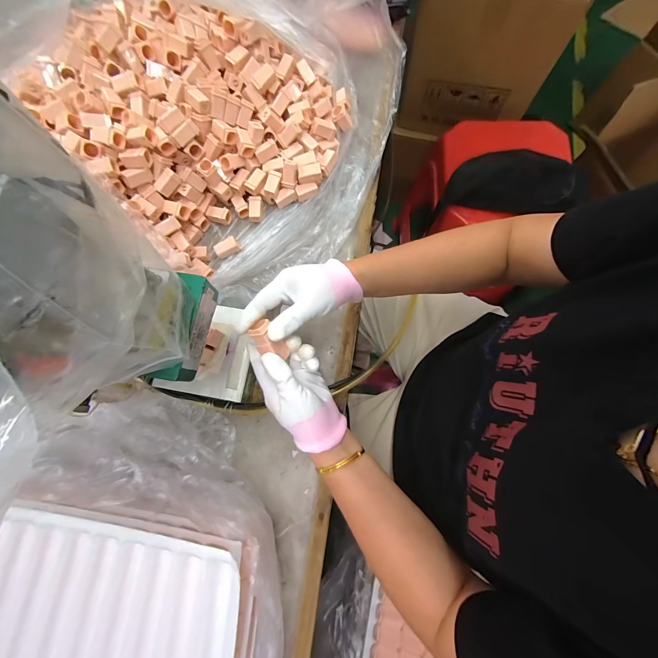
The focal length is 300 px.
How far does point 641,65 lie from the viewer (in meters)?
1.007

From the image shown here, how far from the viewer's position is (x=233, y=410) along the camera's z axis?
40.9 centimetres

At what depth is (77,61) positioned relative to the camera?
43.1 cm

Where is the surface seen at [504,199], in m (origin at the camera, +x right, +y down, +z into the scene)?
(0.372, -0.275, 0.641)

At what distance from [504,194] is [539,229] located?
0.388 metres

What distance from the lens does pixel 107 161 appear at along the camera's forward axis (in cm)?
40.2

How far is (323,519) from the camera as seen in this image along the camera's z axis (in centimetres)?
37.4

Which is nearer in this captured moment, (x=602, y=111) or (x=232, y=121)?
(x=232, y=121)

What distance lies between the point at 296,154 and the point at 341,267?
0.258 metres

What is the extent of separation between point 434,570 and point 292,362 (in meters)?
0.251

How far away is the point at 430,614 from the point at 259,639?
0.190m

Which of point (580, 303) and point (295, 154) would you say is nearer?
point (580, 303)

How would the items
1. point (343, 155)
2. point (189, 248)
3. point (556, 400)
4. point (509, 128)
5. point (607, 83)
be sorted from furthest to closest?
1. point (607, 83)
2. point (509, 128)
3. point (343, 155)
4. point (189, 248)
5. point (556, 400)

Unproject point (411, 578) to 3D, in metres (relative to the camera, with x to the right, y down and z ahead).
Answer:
(0.078, 0.236, 0.287)

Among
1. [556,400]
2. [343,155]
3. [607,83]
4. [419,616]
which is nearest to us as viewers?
[556,400]

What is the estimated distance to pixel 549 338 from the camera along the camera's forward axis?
247 mm

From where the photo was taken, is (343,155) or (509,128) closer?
(343,155)

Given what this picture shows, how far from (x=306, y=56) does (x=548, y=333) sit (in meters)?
0.554

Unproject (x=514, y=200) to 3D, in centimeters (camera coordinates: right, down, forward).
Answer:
(39.2, -27.1, 63.8)

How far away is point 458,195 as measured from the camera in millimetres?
658

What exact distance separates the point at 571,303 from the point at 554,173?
525mm

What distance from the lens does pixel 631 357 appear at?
0.666 feet

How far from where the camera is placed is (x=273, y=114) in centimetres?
47.0
